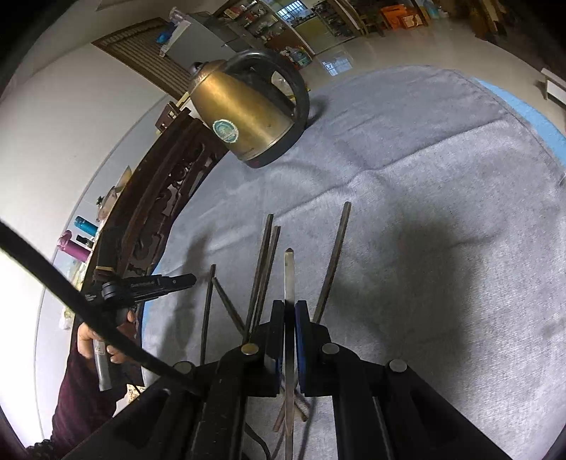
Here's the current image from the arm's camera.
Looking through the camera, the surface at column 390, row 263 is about 16.6 cm away.
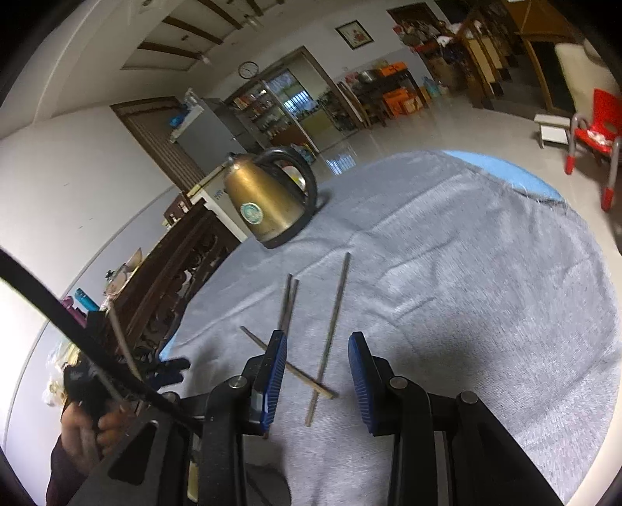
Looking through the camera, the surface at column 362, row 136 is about 335.9 cm away.
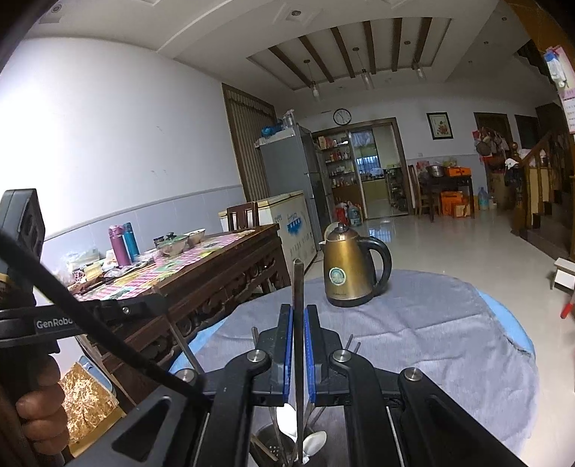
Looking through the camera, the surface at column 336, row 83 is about 352.3 cm away.
